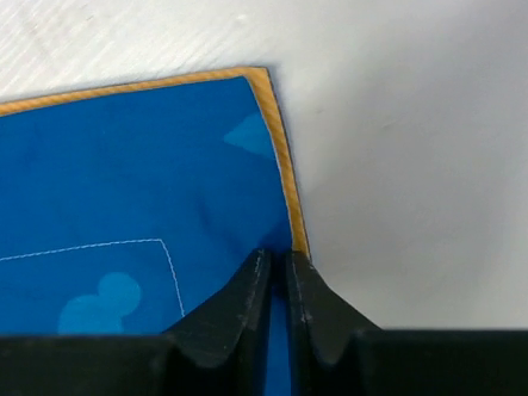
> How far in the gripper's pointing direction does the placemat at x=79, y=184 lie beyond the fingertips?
0.9 cm.
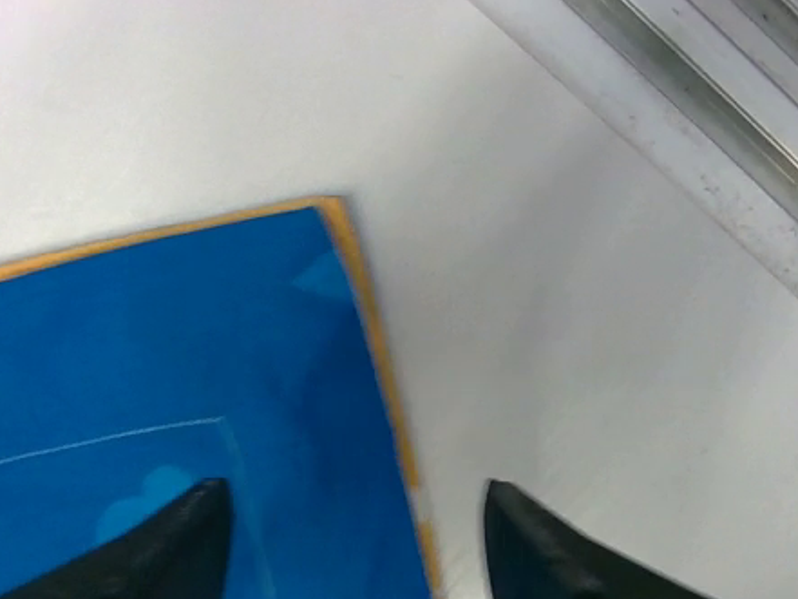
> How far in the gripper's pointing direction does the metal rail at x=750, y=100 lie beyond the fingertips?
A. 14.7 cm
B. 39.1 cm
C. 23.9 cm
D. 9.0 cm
D
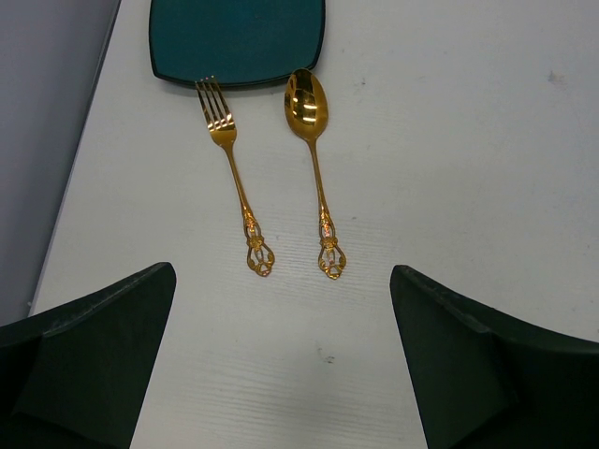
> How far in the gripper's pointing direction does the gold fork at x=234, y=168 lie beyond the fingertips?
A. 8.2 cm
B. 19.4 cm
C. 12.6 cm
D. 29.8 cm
B
